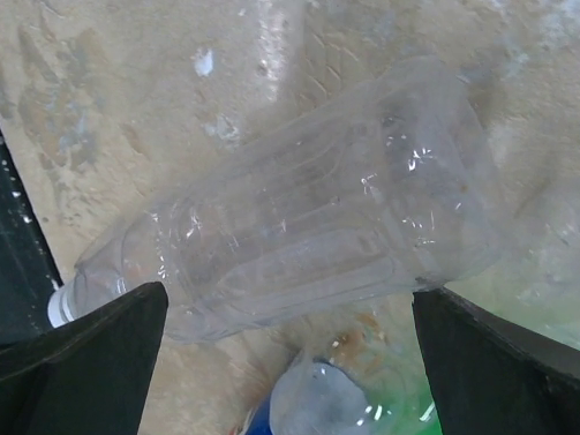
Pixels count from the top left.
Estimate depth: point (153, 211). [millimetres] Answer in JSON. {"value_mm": 211}
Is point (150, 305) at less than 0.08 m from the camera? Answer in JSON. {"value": false}
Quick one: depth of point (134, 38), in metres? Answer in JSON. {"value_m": 0.177}
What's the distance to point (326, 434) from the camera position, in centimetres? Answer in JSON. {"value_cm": 18.5}
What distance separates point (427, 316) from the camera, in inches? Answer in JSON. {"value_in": 5.2}
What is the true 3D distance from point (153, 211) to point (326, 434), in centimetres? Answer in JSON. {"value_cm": 12.5}
